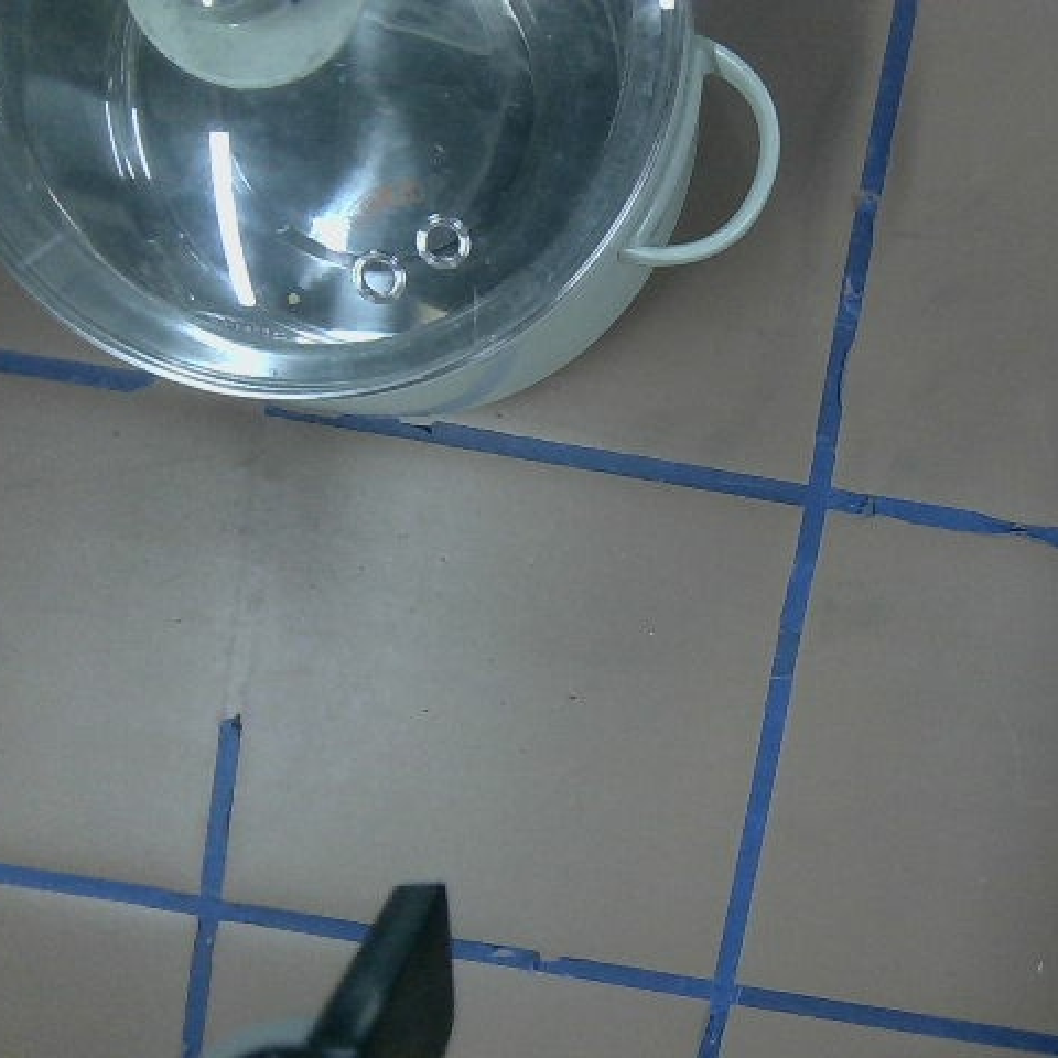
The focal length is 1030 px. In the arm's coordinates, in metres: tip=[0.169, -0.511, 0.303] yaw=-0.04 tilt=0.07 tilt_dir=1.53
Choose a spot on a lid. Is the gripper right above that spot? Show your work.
Lid: at (294, 199)
Where the gripper would land: (708, 629)
Error right in the picture ~ -0.152 m
Error up in the picture ~ 0.176 m
Picture right, in the arm's axes = (cos(yaw), sin(yaw)) = (cos(-0.04), sin(-0.04)) = (0.999, -0.040)
Picture up, in the arm's axes = (-sin(yaw), cos(yaw)) = (0.040, 0.999)
Move = error right * picture right + error up * picture up = -0.152 * (0.999, -0.040) + 0.176 * (0.040, 0.999) = (-0.145, 0.182) m
Target = tip + move = (0.169, -0.511) + (-0.145, 0.182) = (0.024, -0.329) m
Distance to move = sqrt((-0.145)**2 + 0.182**2) = 0.233 m
Lined up (within 0.02 m)? 0.233 >= 0.02, so no
